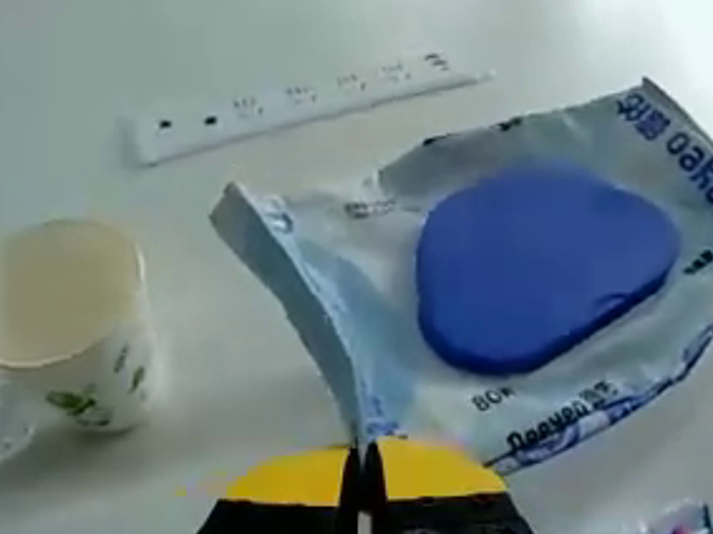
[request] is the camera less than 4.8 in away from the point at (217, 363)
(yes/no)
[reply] no
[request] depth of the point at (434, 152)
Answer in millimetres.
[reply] 201 mm
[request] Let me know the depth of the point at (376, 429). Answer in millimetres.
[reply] 126 mm
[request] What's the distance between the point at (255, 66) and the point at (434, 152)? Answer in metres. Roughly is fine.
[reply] 0.26 m
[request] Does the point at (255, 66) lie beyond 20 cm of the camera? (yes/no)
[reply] yes
